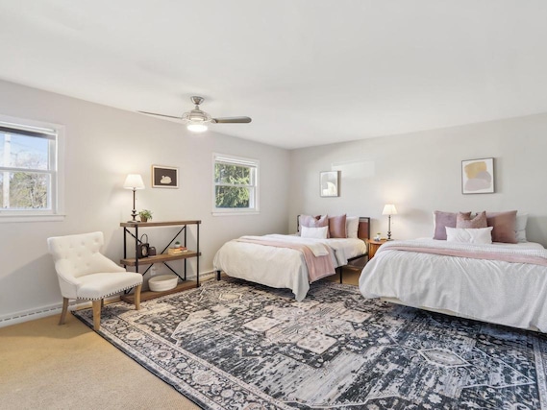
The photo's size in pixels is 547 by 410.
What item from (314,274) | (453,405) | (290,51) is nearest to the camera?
(453,405)

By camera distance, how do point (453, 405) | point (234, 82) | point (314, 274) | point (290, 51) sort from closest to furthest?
point (453, 405)
point (290, 51)
point (234, 82)
point (314, 274)

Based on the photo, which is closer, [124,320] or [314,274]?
[124,320]

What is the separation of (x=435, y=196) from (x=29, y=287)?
5.59 meters

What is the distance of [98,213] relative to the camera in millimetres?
3868

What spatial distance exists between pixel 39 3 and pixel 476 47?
123 inches

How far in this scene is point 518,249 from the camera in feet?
10.3

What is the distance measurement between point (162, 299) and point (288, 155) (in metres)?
4.03

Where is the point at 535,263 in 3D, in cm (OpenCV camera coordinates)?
(229, 51, 253)

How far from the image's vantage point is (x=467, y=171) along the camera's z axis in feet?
14.8

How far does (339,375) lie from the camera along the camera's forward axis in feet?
7.03

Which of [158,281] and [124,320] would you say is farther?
[158,281]

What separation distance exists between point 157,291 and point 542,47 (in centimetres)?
478

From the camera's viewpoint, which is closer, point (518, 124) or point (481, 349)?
point (481, 349)

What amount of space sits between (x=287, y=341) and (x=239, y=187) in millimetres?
3515

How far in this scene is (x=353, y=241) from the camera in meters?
5.02

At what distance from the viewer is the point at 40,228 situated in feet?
11.2

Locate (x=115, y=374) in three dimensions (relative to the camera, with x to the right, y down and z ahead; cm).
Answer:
(-114, 124, 223)

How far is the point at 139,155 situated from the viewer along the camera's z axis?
426 cm

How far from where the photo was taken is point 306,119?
4.37 metres

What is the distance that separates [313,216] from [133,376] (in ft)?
13.7

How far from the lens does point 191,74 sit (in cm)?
293

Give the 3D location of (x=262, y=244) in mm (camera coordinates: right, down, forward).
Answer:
(-148, 575, 4404)
